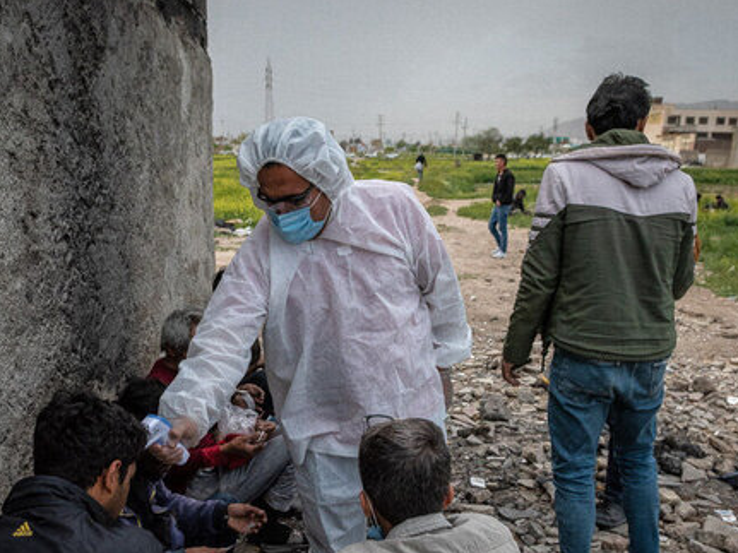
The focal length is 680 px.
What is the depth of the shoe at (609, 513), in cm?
329.7
